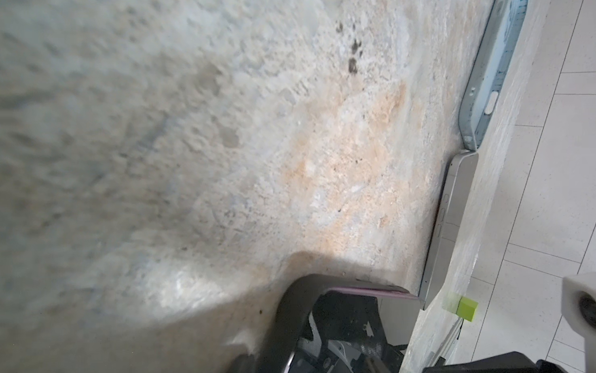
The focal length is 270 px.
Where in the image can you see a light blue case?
[493,50]

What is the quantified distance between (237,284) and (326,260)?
0.155ft

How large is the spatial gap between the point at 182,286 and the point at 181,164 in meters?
0.03

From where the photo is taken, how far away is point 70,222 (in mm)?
52

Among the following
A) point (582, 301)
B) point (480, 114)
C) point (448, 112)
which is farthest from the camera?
point (480, 114)

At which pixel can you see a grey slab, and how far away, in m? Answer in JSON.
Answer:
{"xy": [447, 223], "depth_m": 0.242}

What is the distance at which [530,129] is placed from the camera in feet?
1.85

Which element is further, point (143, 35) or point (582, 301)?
point (582, 301)

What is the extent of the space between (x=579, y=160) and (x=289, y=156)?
0.70 meters

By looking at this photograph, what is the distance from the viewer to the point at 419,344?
31.6cm

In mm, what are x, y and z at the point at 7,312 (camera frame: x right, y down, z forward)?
(-50, 20, 47)

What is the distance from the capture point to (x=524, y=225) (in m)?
0.56

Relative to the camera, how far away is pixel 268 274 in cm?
9.2

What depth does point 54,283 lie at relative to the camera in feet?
0.17

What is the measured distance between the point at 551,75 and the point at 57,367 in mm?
785

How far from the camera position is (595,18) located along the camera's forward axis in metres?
0.51

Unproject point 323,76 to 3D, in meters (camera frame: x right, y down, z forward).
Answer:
(0.009, -0.034, 0.095)

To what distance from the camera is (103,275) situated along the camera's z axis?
0.06m

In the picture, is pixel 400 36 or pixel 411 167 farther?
pixel 411 167
